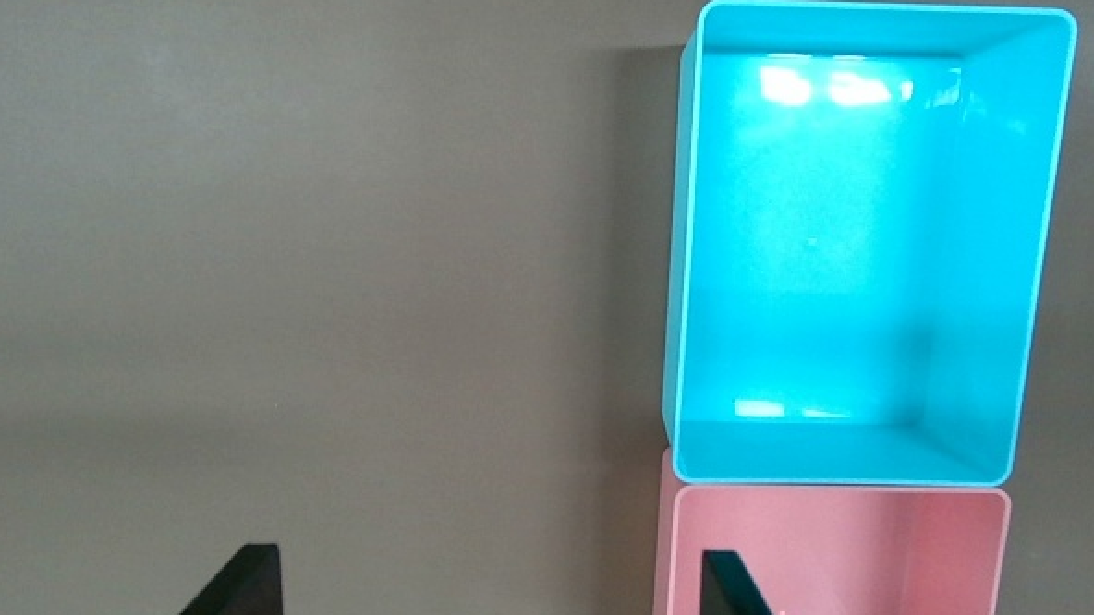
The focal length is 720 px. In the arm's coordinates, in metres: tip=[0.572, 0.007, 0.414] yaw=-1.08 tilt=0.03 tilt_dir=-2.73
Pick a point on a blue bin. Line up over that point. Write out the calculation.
Blue bin: pixel (684, 228)
Spot straight below the gripper: (527, 302)
Offset right in the image: about 0.110 m
Offset up in the image: about 0.061 m
Image right, in the arm's axes = (cos(yaw), sin(yaw)) = (cos(-1.08), sin(-1.08)) = (0.471, -0.882)
Image up, in the arm's axes = (-sin(yaw), cos(yaw)) = (0.882, 0.471)
Move = offset right * image right + offset up * image up = 0.110 * (0.471, -0.882) + 0.061 * (0.882, 0.471) = (0.106, -0.068) m
New position = tip + move = (0.572, 0.007) + (0.106, -0.068) = (0.678, -0.061) m
Distance to move = sqrt(0.106^2 + (-0.068)^2) = 0.126 m
Lined up already (within 0.02 m)? 0.126 >= 0.02, so no
